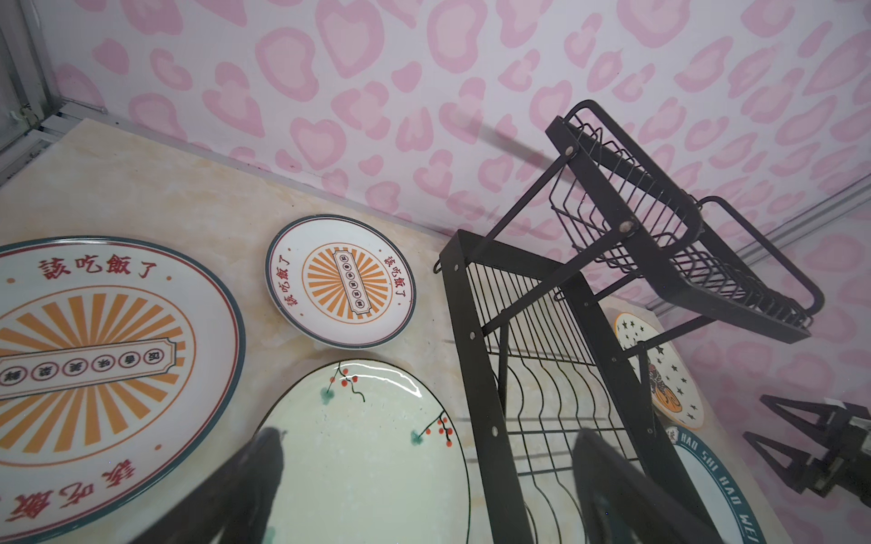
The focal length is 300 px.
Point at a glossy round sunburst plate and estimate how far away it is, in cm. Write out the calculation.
Position in the image: (122, 331)
Opposite edges: (122, 239), (122, 503)
Span in pixels = 503 - 239 = 264 px
Actual span ≈ 19.4 cm
Distance = focal length · actual span / span in pixels = 300 · 19.4 / 264 = 22.0 cm
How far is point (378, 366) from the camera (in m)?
0.314
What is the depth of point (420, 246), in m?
0.487
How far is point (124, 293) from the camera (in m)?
0.257
